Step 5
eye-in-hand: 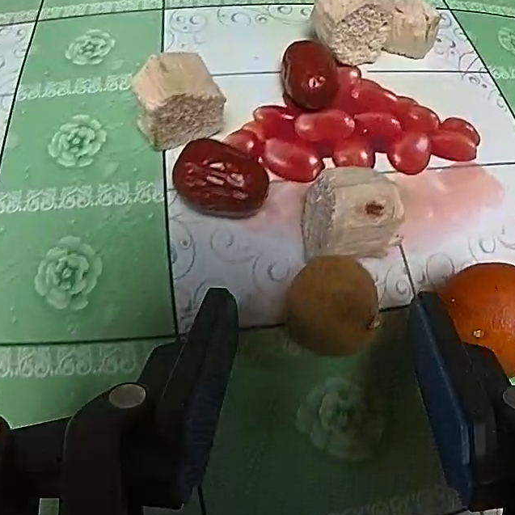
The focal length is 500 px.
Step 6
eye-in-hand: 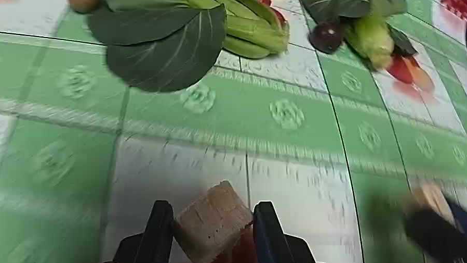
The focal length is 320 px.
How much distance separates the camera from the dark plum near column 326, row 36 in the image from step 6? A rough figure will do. 24cm
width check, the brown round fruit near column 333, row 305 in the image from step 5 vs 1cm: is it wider yep
